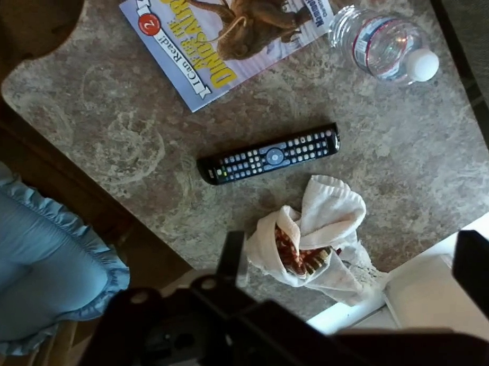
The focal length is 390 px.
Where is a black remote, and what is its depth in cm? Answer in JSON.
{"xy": [270, 155], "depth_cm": 55.5}
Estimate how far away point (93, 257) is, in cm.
75.5
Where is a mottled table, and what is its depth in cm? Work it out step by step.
Location: (405, 153)
Edges: (43, 135), (480, 135)
Span in the image = 480 - 43 = 437 px
Real span: about 65.8 cm
Depth = focal length * real span / span in the image = 390 * 65.8 / 437 = 58.7 cm
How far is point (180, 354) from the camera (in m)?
0.113
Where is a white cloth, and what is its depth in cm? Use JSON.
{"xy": [333, 212], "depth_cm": 64.0}
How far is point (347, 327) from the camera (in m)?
0.882
